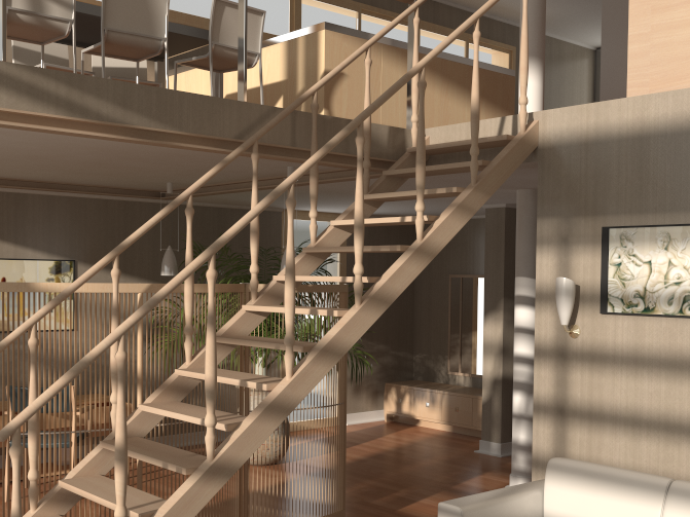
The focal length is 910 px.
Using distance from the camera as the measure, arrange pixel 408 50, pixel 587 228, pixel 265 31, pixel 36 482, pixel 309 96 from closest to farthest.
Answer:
pixel 36 482, pixel 587 228, pixel 309 96, pixel 408 50, pixel 265 31

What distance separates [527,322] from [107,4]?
376 cm

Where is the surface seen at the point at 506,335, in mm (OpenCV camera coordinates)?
(1538, 734, 8582)

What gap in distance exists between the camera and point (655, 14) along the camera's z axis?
5073mm

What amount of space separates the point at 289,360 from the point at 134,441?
3.25 ft

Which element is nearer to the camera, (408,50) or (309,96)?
(309,96)

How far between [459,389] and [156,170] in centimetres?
452

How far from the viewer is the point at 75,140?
5573 mm

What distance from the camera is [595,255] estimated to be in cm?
509

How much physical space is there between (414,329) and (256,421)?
6.99 meters

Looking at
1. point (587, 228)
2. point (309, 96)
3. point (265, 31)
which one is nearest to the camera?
point (587, 228)

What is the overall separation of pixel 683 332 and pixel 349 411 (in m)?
6.14

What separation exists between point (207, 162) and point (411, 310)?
16.4ft

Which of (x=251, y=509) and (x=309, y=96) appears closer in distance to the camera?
(x=309, y=96)

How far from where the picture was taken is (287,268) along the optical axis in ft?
14.1

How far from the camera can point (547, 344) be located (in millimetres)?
5342

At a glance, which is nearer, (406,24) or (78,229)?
(78,229)

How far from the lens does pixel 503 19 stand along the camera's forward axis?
12.1 metres

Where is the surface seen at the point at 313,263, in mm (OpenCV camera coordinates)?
(-190, 33, 5536)

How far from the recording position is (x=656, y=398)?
4.76m

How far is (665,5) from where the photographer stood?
5023 mm

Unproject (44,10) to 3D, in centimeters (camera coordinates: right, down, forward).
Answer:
(-176, -146, 562)

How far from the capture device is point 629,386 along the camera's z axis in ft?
16.1
